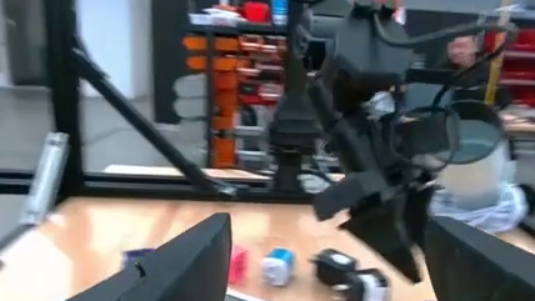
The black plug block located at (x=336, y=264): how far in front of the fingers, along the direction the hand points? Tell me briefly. 27.4 cm forward.
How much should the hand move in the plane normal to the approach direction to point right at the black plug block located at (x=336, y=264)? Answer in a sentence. It's 4.3 cm to the right and 20.5 cm down in the gripper's frame.
